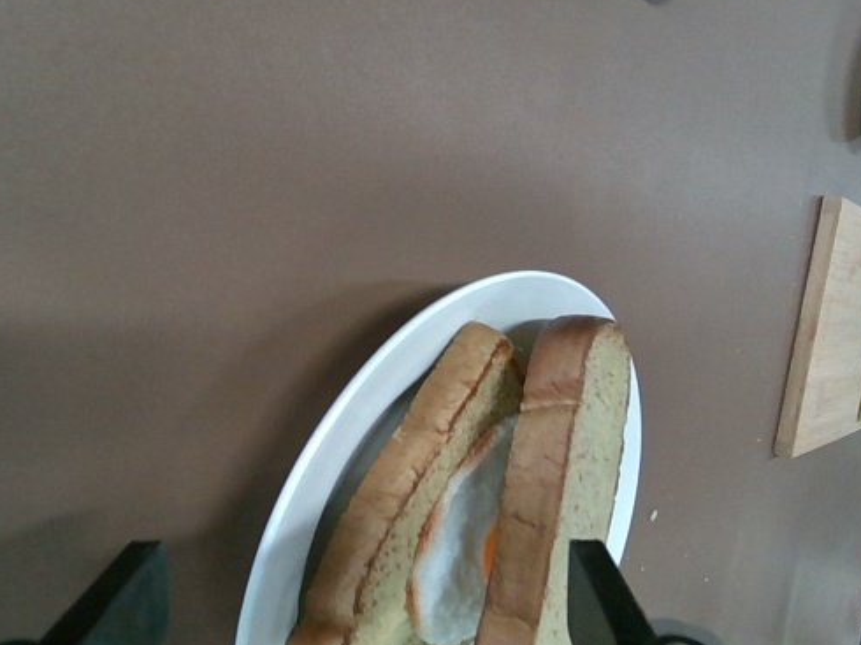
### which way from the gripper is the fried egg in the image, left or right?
Right.

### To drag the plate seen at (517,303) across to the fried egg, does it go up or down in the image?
Down.

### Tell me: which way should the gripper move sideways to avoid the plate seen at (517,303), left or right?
Left.

